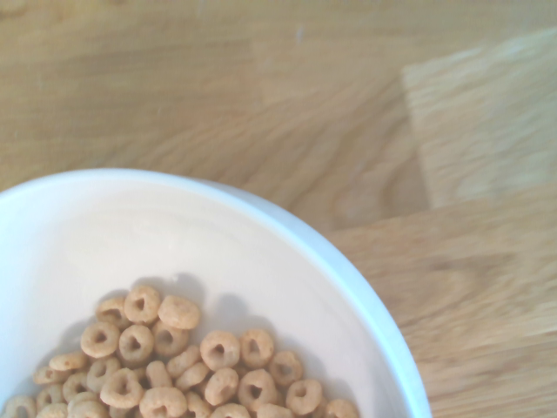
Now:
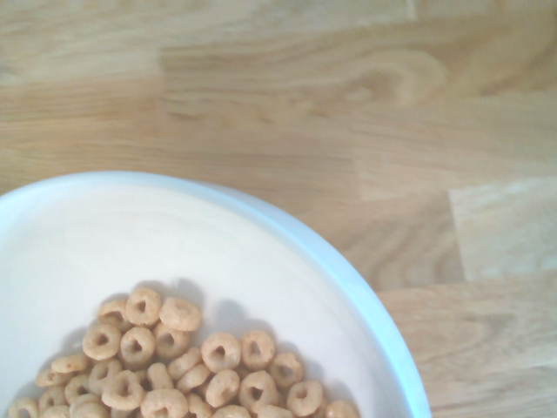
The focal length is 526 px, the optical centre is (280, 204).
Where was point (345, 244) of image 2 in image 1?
[242, 170]
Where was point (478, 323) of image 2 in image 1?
[454, 272]
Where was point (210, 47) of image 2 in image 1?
out of view
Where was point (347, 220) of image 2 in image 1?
[243, 134]
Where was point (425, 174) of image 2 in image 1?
[359, 48]
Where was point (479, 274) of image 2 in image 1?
[454, 197]
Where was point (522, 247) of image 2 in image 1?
[524, 147]
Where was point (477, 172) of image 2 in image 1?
[444, 35]
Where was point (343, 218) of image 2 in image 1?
[236, 131]
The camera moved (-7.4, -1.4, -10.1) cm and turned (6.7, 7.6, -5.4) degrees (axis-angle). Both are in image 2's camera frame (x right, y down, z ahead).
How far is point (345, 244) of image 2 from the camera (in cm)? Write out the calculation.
Match in image 1: (242, 170)
Lens distortion: small
Without the rotation = (242, 170) rotated by (-6.7, -7.6, 5.4) degrees = (171, 225)
Shift in x = 171 - 345 = -174 px
Pixels from centre = 171 - 280 = -109 px
Depth = (focal length * move right - pixels from centre * move ahead) / shift = (526 * (-7.4) - (-109) * (-10.1)) / (-174) = (-3892.4 - 1100.9) / (-174) = -4993.3 / (-174) = 28.7 cm
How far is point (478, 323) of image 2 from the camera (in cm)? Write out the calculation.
Match in image 1: (454, 272)
Lens distortion: small
Without the rotation = (454, 272) rotated by (-6.7, -7.6, 5.4) degrees = (373, 345)
Shift in x = 373 - 478 = -105 px
Pixels from centre = 373 - 280 = 93 px
Depth = (focal length * move right - pixels from centre * move ahead) / shift = (526 * (-7.4) - 93 * (-10.1)) / (-105) = (-3892.4 - (-939.3)) / (-105) = -2953.1 / (-105) = 28.1 cm
